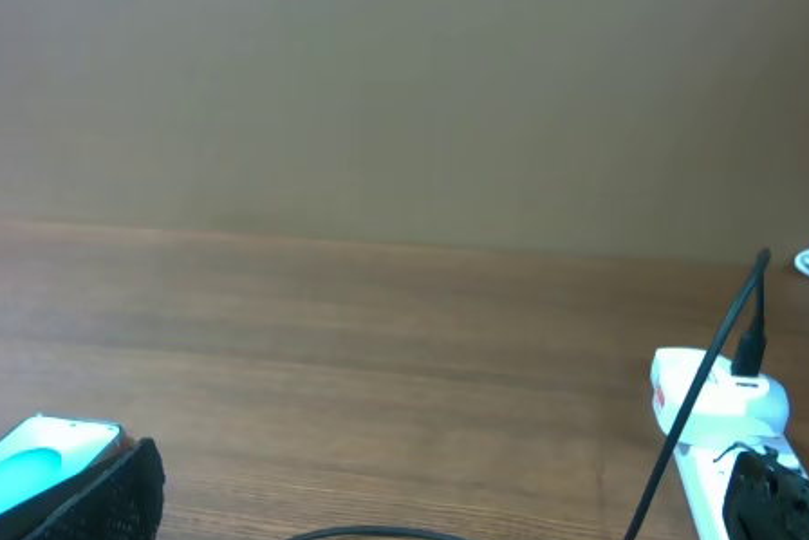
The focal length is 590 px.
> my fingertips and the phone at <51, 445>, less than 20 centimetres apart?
No
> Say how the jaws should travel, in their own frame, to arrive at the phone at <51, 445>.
Left by 23.4 centimetres, down by 16.9 centimetres, forward by 19.4 centimetres
